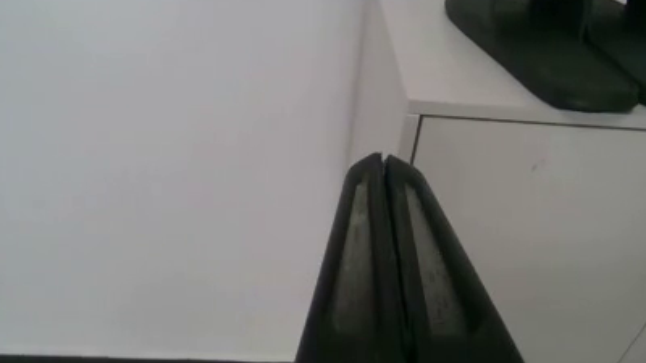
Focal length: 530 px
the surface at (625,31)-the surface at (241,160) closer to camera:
the surface at (625,31)
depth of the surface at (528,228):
16.4 inches
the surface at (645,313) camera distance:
19.6 inches
